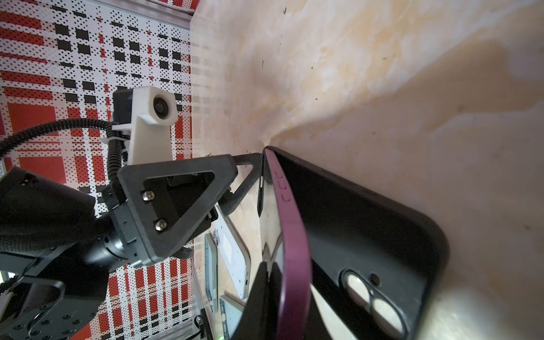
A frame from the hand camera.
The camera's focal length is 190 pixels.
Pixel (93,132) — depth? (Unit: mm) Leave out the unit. 506
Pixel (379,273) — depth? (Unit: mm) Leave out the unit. 86
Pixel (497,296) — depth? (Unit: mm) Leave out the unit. 65
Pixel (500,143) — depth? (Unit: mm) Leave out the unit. 63
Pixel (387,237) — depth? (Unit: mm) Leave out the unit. 83
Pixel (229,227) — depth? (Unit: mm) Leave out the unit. 300
